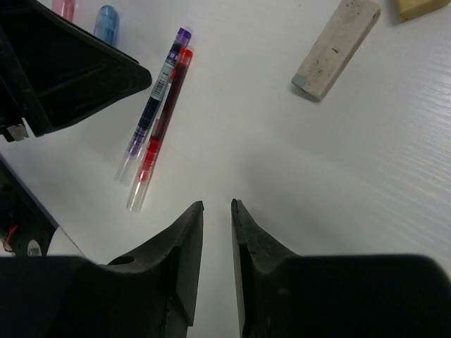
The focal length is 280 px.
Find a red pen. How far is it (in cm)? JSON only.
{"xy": [139, 186], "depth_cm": 24.2}
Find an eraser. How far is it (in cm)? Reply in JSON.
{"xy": [354, 17], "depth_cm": 14.7}
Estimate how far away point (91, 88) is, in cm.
17.8
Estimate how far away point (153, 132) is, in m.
0.23
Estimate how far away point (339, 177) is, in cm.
16.1
